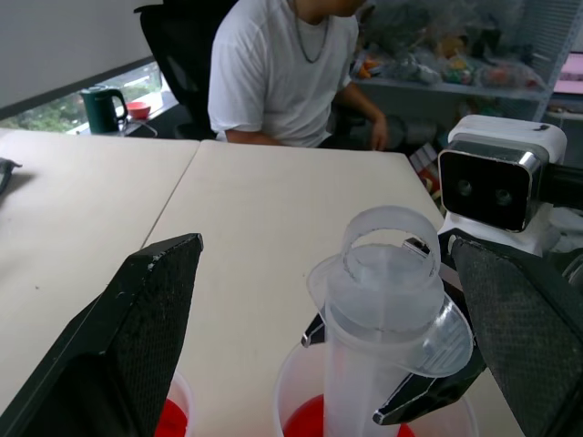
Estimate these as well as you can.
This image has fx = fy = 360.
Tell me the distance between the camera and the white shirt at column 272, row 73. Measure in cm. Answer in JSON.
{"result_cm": 85.3}
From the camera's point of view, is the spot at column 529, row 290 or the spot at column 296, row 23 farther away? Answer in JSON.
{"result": "spot at column 296, row 23"}
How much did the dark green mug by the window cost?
I can't tell the mug's price from the photo.
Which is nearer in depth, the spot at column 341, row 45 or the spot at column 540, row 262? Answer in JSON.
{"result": "spot at column 540, row 262"}
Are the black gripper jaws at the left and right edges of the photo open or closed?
They are open.
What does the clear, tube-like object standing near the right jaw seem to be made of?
It seems to be made of translucent plastic.
